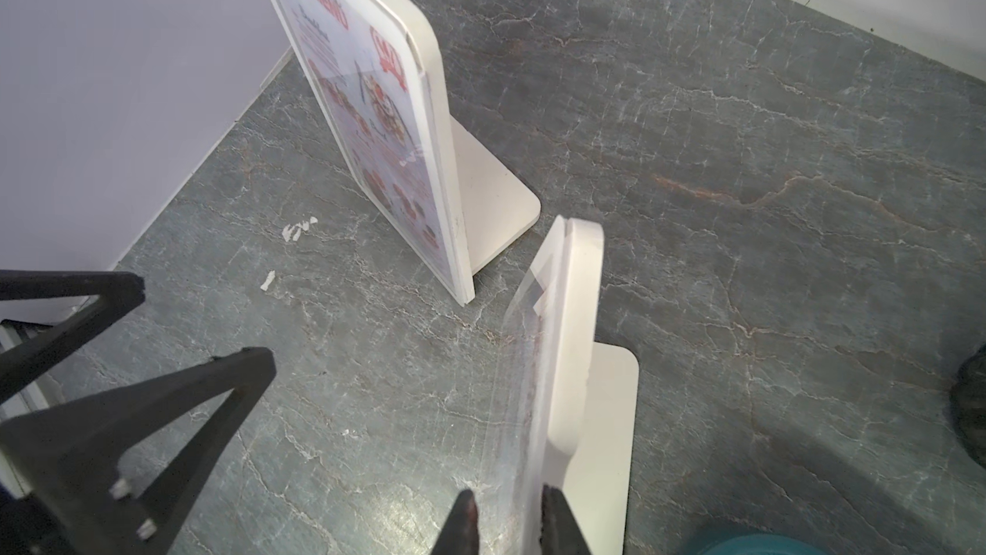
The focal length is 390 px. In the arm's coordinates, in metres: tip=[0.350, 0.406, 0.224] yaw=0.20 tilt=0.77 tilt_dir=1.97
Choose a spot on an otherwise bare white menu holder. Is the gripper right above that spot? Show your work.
Otherwise bare white menu holder: pixel (454, 202)
Going straight down, the gripper lands at: (508, 516)
Gap right in the image ≈ -0.044 m
Gap up in the image ≈ 0.124 m
Image right, in the arm's axes = (cos(yaw), sin(yaw)) = (cos(0.20), sin(0.20)) = (0.980, 0.199)
Image up, in the arm's axes = (-sin(yaw), cos(yaw)) = (-0.199, 0.980)
Move = gap right * image right + gap up * image up = -0.044 * (0.980, 0.199) + 0.124 * (-0.199, 0.980) = (-0.068, 0.113) m
New position = tip + move = (0.350, 0.406) + (-0.068, 0.113) = (0.282, 0.519) m
Length of the move = sqrt((-0.068)^2 + 0.113^2) = 0.132 m
Lined up (within 0.02 m)? 0.132 >= 0.02, so no
